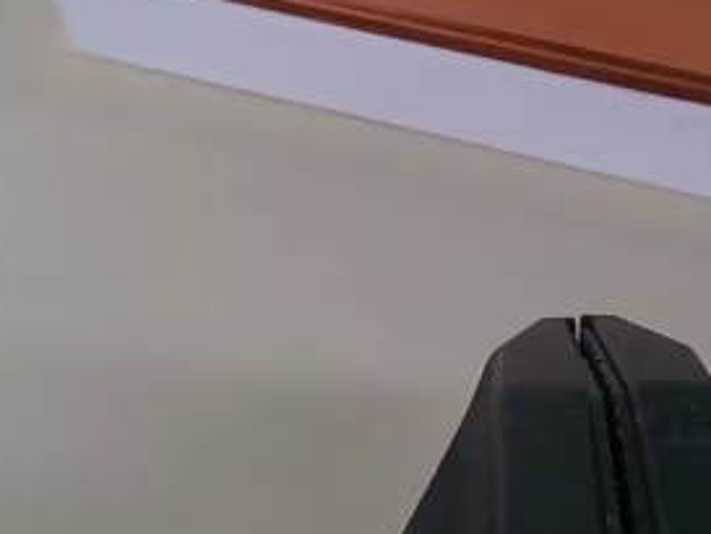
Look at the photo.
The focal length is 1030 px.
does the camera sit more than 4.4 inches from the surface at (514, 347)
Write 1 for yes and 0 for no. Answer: 0
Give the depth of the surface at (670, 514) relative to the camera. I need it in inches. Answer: Approx. 2.5 inches.
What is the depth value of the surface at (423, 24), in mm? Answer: Approx. 193 millimeters.
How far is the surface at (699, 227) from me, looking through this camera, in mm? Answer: Approx. 184 millimeters.
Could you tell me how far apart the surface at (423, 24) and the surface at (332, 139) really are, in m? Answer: Approx. 0.029 meters.
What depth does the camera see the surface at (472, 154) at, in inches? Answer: Approx. 7.8 inches.
